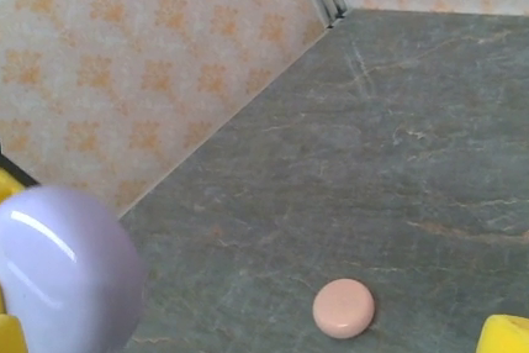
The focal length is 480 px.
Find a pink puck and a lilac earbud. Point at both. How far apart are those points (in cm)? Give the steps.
Pink puck: pixel (345, 301), depth: about 38.1 cm
Lilac earbud: pixel (63, 259), depth: about 11.2 cm
Offset across the image: about 15.0 cm
Depth offset = 38.1 - 11.2 = 26.9 cm
Distance = sqrt(offset across the image^2 + depth offset^2) = sqrt(15.0^2 + 26.9^2) = 30.8 cm
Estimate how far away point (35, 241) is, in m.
0.11
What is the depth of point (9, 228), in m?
0.12
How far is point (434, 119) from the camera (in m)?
0.51
